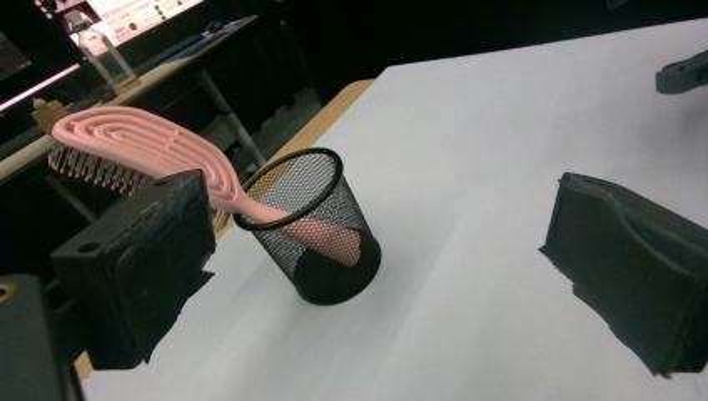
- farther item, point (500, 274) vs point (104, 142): Point (500, 274).
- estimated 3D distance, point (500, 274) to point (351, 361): 4.8 inches.
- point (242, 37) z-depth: 47.9 inches.
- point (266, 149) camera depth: 86.5 inches.
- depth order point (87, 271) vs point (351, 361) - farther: Point (351, 361).
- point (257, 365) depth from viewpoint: 11.1 inches.
